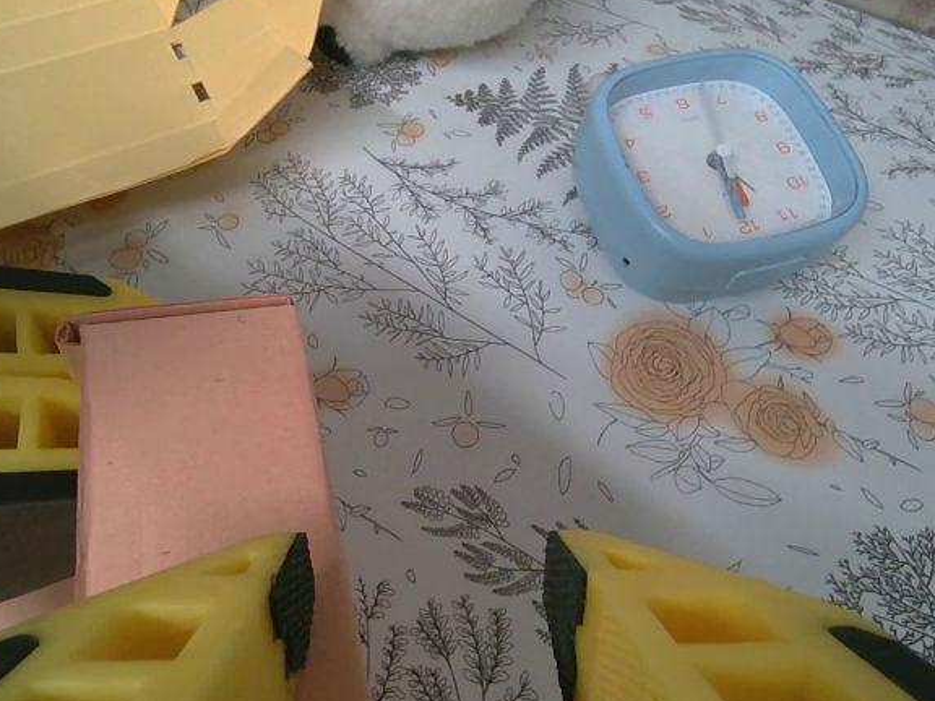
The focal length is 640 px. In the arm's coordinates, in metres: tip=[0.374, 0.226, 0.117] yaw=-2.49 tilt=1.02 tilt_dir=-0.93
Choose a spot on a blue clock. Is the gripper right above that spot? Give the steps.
Blue clock: at (718, 167)
Where the gripper would land: (422, 646)
Offset right in the image: about 0.113 m
Offset up in the image: about 0.154 m
Image right, in the arm's axes = (cos(yaw), sin(yaw)) = (cos(-2.49), sin(-2.49)) = (-0.795, -0.606)
Image up, in the arm's axes = (-sin(yaw), cos(yaw)) = (0.606, -0.795)
Move = offset right * image right + offset up * image up = 0.113 * (-0.795, -0.606) + 0.154 * (0.606, -0.795) = (0.003, -0.191) m
Target = tip + move = (0.374, 0.226) + (0.003, -0.191) = (0.377, 0.035) m
Length of the move = sqrt(0.003^2 + (-0.191)^2) = 0.191 m
Lined up (within 0.02 m)? 0.191 >= 0.02, so no
